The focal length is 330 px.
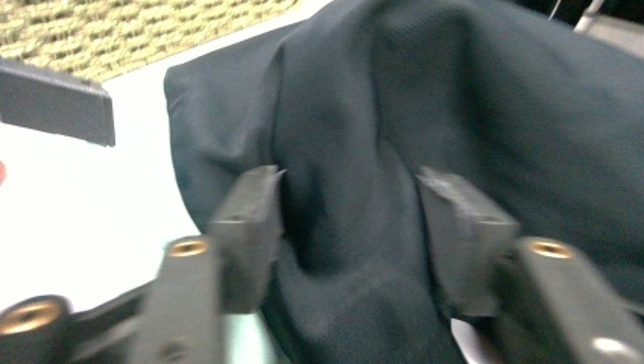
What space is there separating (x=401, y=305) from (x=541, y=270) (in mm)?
39

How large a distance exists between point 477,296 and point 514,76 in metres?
0.065

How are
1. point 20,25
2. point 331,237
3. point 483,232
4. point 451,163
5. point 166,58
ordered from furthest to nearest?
1. point 166,58
2. point 20,25
3. point 451,163
4. point 331,237
5. point 483,232

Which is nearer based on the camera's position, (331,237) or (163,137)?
(331,237)

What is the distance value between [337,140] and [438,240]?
0.131 feet

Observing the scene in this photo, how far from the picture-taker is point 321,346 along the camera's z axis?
0.283 feet

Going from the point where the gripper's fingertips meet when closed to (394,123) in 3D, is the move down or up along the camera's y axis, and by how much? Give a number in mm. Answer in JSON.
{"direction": "up", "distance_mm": 27}

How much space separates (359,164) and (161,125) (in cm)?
16.7

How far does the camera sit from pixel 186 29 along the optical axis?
0.274 m

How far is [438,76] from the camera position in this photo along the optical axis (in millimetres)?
108

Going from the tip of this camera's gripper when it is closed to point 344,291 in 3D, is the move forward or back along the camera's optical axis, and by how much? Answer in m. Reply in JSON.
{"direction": "back", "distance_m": 0.021}

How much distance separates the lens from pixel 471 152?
0.376 ft

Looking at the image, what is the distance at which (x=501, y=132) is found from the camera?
10.4 centimetres

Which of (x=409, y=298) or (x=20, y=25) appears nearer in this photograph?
(x=409, y=298)

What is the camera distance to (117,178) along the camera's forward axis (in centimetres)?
18.2

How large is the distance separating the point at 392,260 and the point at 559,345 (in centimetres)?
4.9

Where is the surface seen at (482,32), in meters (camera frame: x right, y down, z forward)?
(0.048, -0.045, 0.098)

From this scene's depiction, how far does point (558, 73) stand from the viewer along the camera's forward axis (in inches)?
3.82

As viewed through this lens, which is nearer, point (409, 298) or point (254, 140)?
point (409, 298)

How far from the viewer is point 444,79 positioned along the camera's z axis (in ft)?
0.355

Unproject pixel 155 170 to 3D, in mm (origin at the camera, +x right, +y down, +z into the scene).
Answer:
(-94, -6, 187)

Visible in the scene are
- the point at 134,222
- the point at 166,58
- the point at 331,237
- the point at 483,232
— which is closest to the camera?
the point at 483,232

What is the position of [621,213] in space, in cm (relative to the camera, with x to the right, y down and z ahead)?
(8.3, 0.9, 9.1)

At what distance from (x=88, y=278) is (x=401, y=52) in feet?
0.511

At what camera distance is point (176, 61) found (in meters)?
0.270

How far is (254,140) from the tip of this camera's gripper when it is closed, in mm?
38

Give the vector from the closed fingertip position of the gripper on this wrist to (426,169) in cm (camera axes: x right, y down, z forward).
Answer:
(2.7, -1.1, 0.1)
